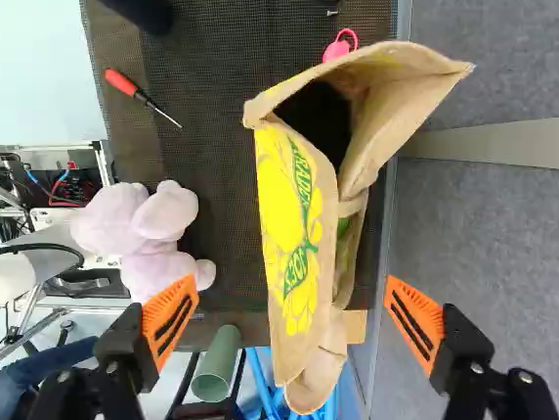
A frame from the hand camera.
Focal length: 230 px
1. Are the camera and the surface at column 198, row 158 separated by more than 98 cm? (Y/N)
N
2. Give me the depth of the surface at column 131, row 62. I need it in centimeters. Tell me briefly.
50.2 cm, roughly.
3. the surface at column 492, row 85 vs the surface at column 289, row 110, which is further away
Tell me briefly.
the surface at column 289, row 110
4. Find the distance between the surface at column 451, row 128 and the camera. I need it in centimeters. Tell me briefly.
Depth: 31.6 cm.
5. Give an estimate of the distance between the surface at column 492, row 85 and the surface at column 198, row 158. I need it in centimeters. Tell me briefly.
approx 49.9 cm
